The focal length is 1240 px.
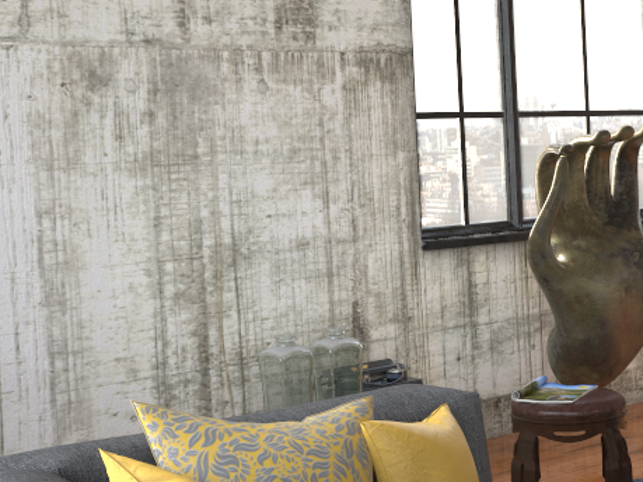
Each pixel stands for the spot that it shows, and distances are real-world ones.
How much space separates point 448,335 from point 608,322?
77cm

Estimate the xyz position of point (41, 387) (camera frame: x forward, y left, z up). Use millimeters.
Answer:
(4753, 1022, -534)

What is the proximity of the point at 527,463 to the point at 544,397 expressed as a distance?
241mm

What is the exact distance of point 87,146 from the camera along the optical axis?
4.83m

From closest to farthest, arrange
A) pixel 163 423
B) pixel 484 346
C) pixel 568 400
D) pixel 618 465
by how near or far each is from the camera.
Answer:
pixel 163 423
pixel 568 400
pixel 618 465
pixel 484 346

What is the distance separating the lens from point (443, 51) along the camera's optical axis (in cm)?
594

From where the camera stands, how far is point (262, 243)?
527 cm

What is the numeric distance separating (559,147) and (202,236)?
1606 millimetres

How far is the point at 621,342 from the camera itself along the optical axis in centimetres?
563

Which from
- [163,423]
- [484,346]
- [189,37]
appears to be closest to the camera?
[163,423]

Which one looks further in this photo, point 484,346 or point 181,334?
point 484,346

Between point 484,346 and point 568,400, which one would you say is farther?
point 484,346

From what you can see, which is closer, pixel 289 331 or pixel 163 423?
pixel 163 423

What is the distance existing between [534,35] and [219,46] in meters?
1.91

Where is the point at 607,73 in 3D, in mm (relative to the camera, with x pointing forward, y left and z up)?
(6592, -1548, 907)

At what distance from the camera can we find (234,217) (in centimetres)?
519

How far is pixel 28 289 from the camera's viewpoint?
15.5ft

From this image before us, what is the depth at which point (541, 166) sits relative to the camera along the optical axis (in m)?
5.67

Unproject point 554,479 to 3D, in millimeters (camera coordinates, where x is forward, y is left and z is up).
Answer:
(5141, -965, -992)

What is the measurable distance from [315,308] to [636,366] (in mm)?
2112

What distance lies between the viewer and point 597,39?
6548mm

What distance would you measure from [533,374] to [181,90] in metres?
2.34

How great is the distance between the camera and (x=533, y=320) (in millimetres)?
6156
